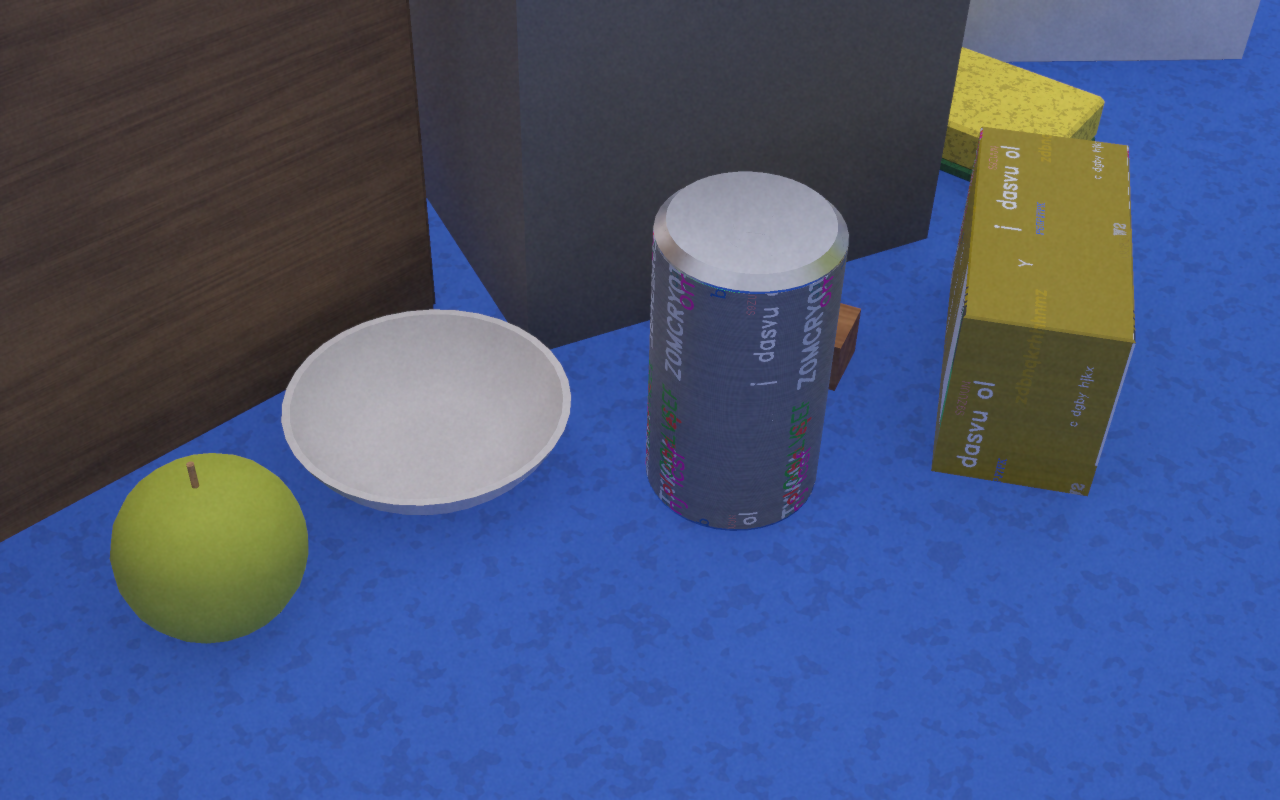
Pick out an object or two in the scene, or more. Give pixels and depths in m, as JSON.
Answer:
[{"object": "bowl", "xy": [426, 410], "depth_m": 0.623}]

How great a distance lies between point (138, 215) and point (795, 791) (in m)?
0.297

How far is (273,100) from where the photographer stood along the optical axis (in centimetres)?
55.5

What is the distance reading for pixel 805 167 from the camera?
65.7cm

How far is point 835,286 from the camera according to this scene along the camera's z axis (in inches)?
20.42

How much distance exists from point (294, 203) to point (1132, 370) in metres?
0.351

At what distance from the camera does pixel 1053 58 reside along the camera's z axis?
2.750 ft

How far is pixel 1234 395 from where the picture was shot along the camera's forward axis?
0.645 meters

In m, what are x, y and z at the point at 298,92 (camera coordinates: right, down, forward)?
(-0.123, -0.111, 0.561)

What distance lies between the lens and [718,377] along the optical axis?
528mm

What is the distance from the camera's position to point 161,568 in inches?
19.71

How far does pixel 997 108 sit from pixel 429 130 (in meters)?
0.274

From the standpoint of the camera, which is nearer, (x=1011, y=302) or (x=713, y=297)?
(x=713, y=297)

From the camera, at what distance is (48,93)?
0.491 metres

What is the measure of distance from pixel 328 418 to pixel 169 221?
0.329ft

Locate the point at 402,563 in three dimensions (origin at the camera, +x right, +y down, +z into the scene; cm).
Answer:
(-8.7, 6.0, 56.8)

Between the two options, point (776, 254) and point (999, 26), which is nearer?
point (776, 254)

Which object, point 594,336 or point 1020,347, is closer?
point 1020,347
